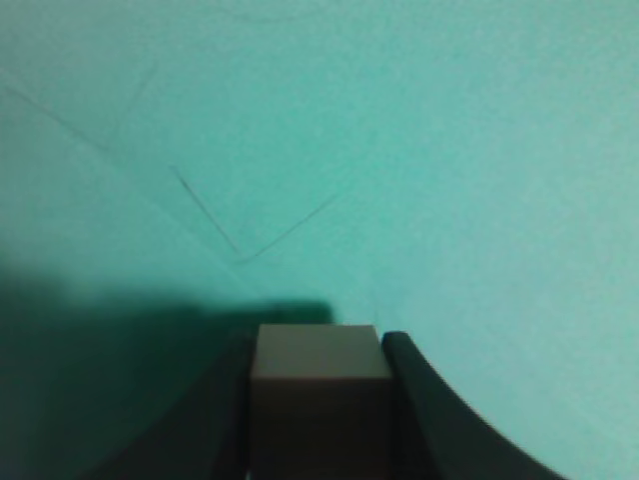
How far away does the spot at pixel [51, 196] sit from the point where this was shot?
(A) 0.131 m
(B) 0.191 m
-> (A) 0.131 m
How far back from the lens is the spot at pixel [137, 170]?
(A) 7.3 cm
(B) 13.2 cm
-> (B) 13.2 cm
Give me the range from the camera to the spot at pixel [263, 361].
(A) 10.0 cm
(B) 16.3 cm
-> (A) 10.0 cm
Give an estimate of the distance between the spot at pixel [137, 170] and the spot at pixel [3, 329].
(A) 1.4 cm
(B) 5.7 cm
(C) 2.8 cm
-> (B) 5.7 cm
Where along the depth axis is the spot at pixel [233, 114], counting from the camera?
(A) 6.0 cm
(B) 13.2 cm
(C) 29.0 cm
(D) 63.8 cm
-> (B) 13.2 cm
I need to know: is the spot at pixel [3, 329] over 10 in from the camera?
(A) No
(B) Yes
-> (A) No
